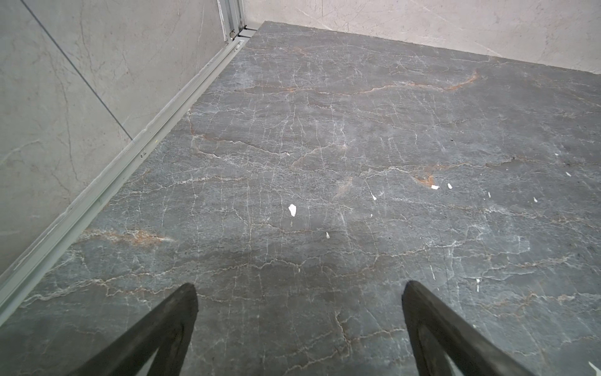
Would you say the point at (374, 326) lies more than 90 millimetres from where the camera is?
yes

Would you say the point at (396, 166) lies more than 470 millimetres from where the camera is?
no

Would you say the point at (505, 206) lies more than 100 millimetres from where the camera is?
yes

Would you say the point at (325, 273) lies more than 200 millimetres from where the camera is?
no

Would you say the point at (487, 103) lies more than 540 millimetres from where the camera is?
no

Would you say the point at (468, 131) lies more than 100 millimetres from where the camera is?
yes

